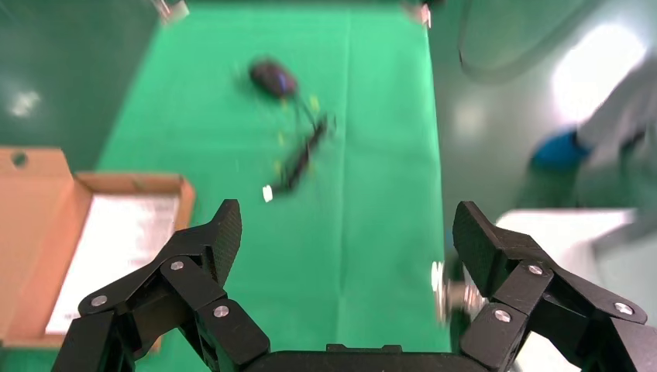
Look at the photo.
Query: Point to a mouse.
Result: 270,77
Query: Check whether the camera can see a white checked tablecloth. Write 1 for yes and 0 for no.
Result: 0
